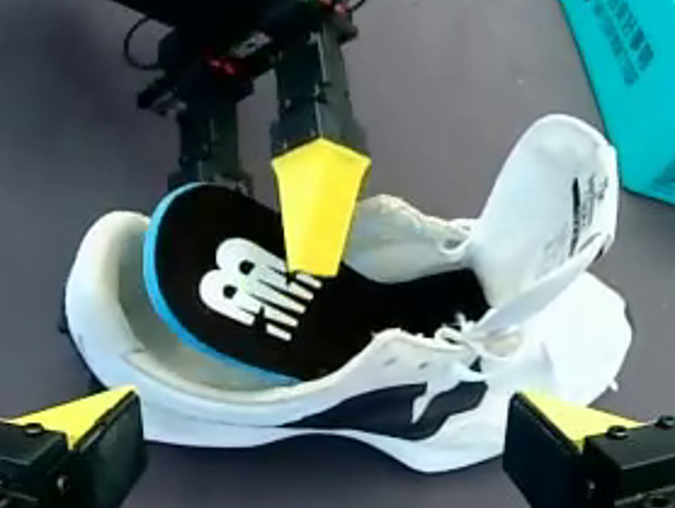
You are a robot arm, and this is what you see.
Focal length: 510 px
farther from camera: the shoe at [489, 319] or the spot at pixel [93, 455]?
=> shoe at [489, 319]
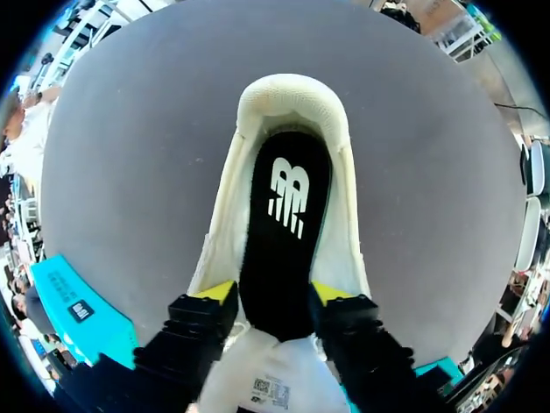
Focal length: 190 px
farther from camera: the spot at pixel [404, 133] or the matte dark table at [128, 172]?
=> matte dark table at [128, 172]
